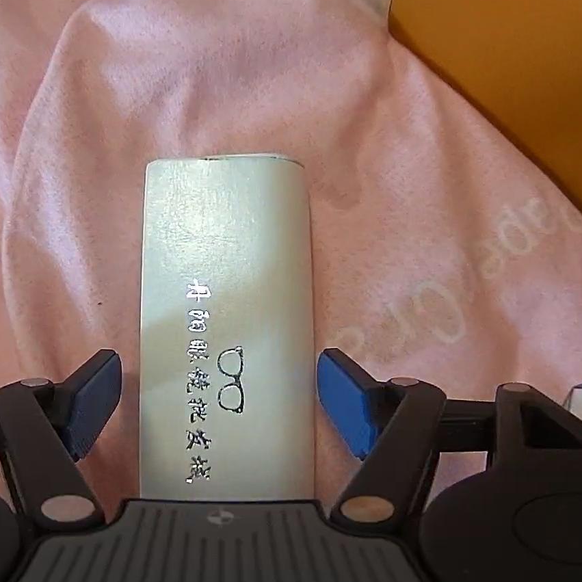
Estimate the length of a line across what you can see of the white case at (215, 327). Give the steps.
Physical size ≈ 5.8 cm
Edges: (140, 327), (313, 328)
Size in pixels = √((313 - 140)² + (328 - 327)²) = 173 px
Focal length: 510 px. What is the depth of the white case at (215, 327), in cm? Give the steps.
Distance = focal length · physical size / size in pixels = 510 · 5.8 / 173 = 17.1 cm
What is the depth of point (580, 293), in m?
0.173
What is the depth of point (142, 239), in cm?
17.0
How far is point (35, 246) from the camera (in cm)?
18.4
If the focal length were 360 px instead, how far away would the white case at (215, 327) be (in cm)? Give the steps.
Distance = focal length · physical size / size in pixels = 360 · 5.8 / 173 = 12.1 cm
